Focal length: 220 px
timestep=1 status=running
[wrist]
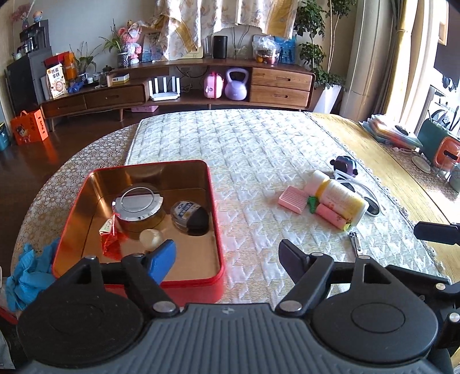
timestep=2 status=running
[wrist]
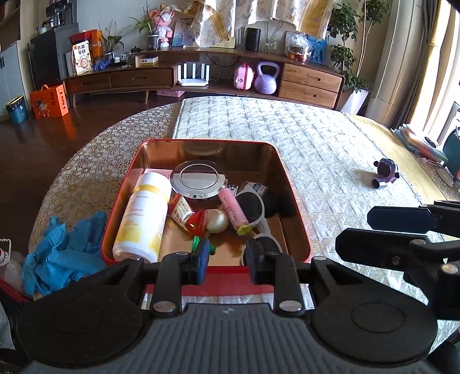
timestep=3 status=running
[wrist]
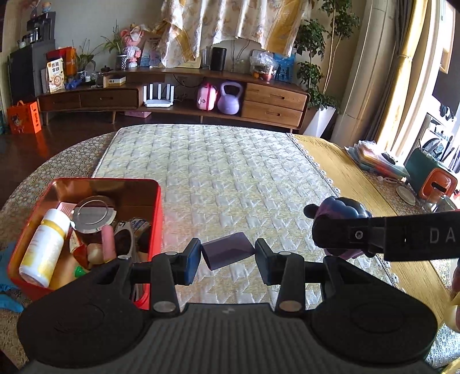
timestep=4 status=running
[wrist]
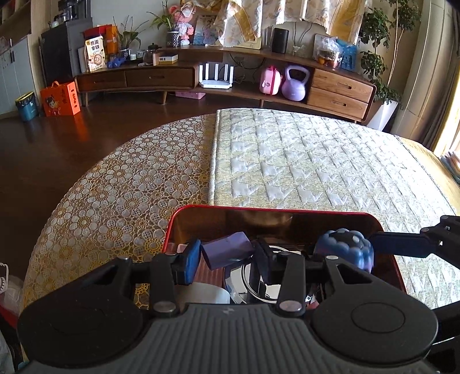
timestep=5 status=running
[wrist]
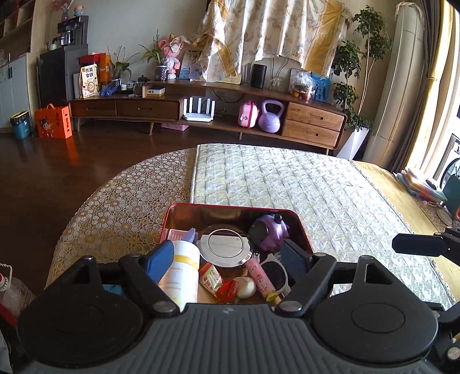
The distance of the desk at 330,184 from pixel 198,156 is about 33.8 centimetres.
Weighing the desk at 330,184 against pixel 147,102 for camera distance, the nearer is the desk at 330,184.
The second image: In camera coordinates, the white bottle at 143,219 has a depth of 19.3 centimetres.
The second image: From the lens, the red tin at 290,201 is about 22.3 centimetres away.
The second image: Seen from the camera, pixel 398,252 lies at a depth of 7.8 centimetres.
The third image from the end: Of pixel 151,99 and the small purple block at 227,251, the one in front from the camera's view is the small purple block at 227,251.
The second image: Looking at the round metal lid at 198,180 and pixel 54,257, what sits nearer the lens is pixel 54,257.
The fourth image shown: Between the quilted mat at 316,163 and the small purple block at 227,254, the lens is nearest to the small purple block.
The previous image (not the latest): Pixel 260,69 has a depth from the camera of 154.6 centimetres.
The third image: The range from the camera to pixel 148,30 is 132.5 centimetres.
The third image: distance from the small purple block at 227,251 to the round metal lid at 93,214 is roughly 22.1 centimetres
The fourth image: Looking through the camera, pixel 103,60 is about 142.4 centimetres away.
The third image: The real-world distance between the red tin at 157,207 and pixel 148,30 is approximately 182.2 centimetres.
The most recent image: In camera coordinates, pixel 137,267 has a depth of 8.6 centimetres.
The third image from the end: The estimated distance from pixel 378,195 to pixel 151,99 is 175.9 centimetres.
